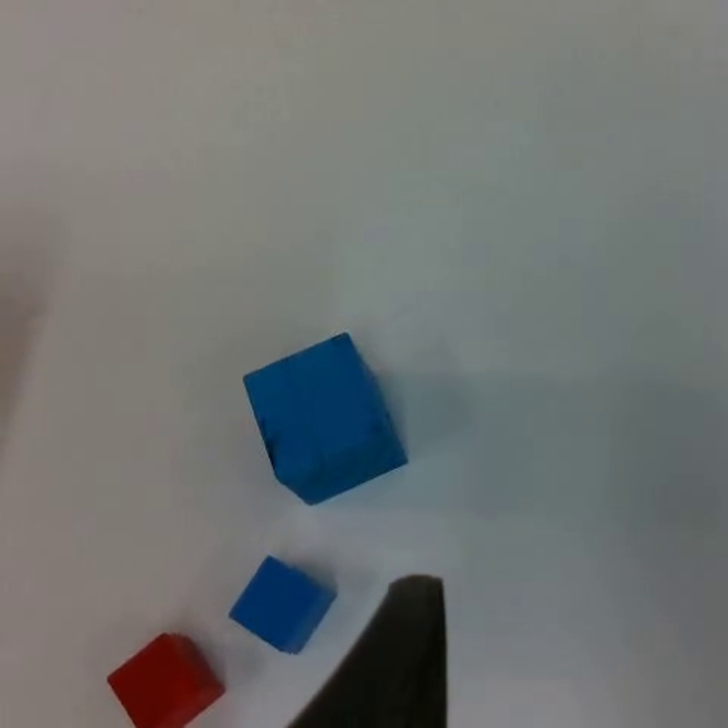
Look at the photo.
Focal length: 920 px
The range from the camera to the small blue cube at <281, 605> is 14.9 inches.
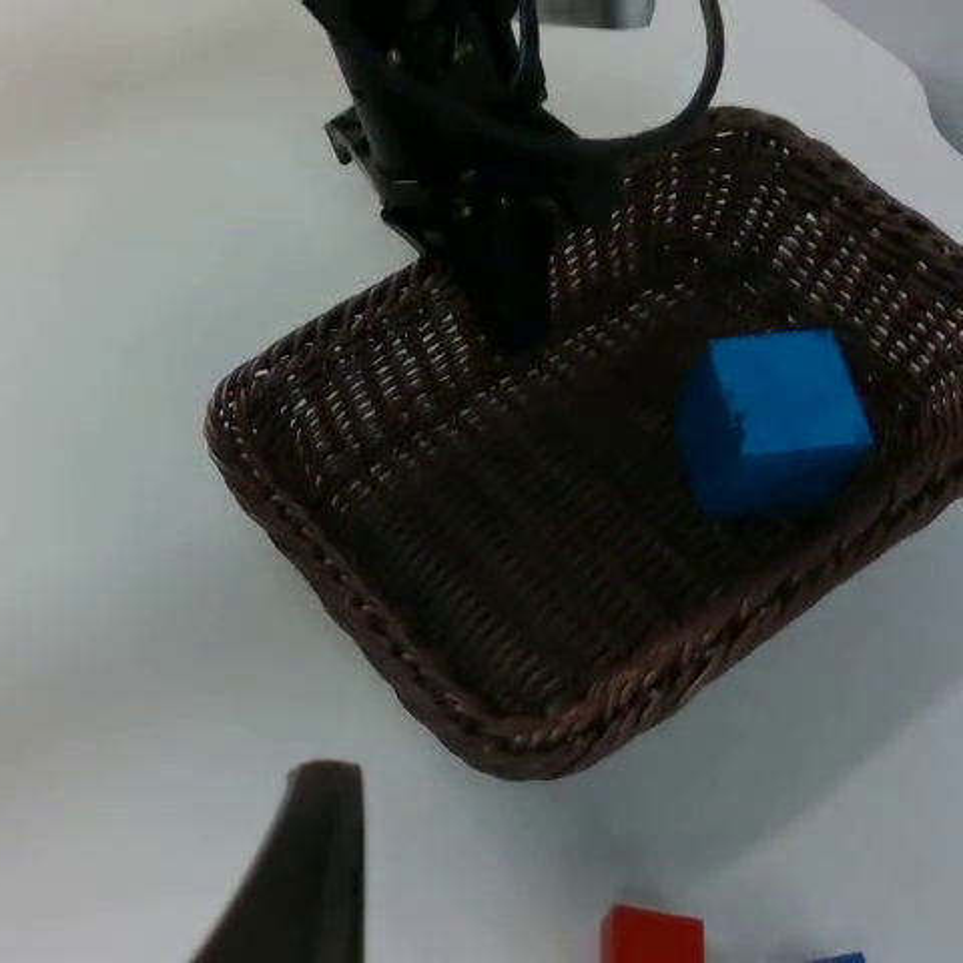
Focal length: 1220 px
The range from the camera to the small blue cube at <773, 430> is 17.5 inches.
